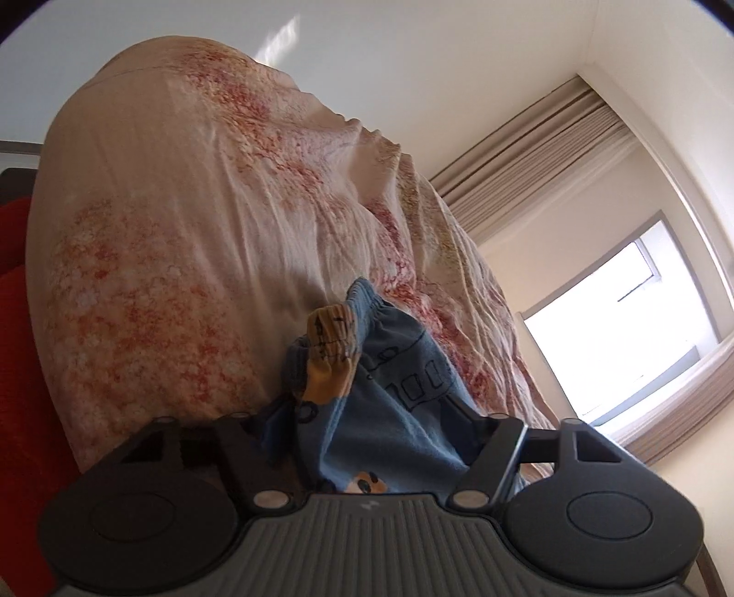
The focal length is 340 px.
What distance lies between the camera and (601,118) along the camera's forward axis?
6.491 ft

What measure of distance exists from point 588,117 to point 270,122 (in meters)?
3.01

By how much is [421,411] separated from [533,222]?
9.109 feet

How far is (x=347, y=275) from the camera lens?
0.768 feet

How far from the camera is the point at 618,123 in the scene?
1921mm

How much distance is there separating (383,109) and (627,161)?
220.8 cm

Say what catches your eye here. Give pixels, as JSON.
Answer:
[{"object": "red cloth", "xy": [23, 391]}]

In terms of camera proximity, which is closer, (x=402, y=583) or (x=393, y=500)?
(x=402, y=583)

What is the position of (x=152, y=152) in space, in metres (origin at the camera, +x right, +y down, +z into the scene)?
(-0.104, -0.080, 0.125)

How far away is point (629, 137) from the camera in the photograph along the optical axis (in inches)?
75.02

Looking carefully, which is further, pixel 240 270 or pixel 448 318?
pixel 448 318

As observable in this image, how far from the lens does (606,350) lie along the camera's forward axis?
2.90 metres

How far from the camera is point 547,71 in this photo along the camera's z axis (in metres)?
1.78

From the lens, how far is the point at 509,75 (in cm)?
169.7

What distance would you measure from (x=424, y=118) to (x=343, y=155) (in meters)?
1.81

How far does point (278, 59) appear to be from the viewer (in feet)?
3.04

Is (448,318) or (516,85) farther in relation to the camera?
(516,85)

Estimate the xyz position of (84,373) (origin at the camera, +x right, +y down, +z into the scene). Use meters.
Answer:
(-0.100, 0.019, 0.086)
